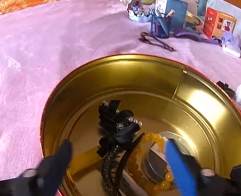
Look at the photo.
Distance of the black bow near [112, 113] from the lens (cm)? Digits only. 23
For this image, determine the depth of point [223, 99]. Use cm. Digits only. 21
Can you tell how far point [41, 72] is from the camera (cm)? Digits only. 33
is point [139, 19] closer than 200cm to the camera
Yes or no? Yes
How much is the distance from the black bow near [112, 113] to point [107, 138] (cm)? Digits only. 4
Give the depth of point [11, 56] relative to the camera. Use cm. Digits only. 38
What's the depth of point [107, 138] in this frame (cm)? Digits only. 21
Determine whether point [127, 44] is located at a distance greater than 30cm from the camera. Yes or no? Yes
